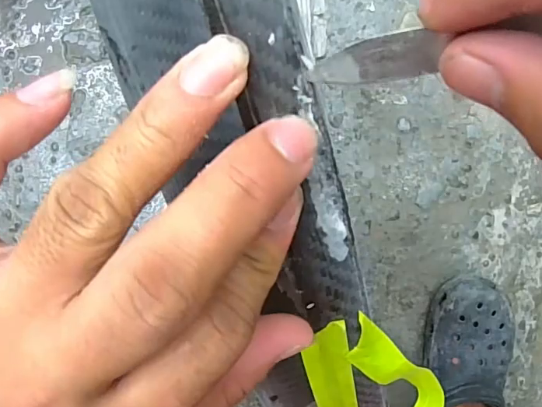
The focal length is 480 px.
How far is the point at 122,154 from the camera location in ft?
0.332

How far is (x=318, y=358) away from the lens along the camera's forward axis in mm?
172

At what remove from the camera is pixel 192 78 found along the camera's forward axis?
102 millimetres

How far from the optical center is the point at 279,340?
0.146 m

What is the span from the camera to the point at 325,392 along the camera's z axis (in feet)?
0.624

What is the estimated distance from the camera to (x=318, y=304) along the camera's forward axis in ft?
0.506

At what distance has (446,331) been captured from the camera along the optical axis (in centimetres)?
47.8
